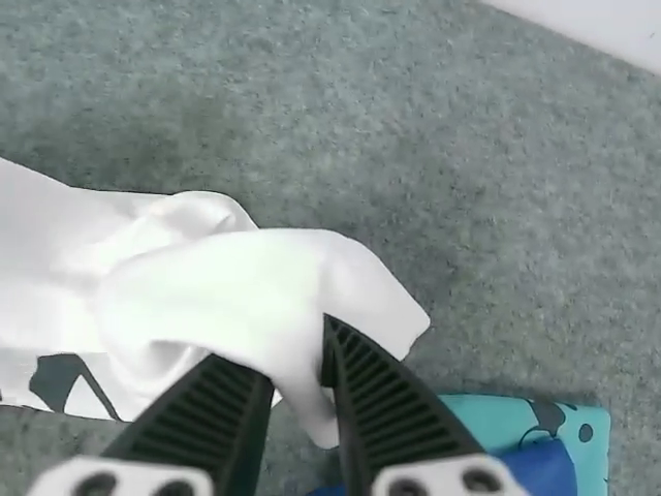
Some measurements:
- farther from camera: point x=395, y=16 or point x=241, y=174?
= point x=395, y=16
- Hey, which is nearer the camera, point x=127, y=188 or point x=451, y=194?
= point x=127, y=188
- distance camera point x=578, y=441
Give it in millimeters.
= 276
